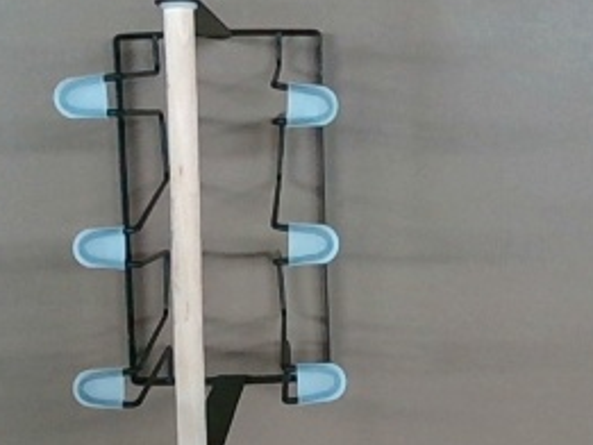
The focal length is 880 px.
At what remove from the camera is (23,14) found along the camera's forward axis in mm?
560

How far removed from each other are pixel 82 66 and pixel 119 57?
0.024 meters

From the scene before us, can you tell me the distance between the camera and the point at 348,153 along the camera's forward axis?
1.851 feet

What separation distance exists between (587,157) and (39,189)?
35.3 cm

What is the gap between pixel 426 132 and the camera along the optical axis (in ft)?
1.841

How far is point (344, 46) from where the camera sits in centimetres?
55.6

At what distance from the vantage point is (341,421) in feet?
1.923

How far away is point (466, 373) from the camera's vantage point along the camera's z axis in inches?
22.82

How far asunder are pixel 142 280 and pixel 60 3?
0.182m

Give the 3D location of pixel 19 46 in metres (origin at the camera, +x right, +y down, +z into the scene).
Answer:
(-0.174, -0.111, 0.563)

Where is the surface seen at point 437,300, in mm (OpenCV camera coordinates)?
(93, 52, 574)

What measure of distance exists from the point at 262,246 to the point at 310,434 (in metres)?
0.131

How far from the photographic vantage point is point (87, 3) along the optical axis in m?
0.558

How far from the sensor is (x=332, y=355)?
58.1 centimetres

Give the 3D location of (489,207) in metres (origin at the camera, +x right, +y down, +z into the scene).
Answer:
(0.126, -0.009, 0.566)

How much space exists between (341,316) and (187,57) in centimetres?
24.2

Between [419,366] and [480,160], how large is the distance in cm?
14.2

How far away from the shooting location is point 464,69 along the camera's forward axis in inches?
21.86
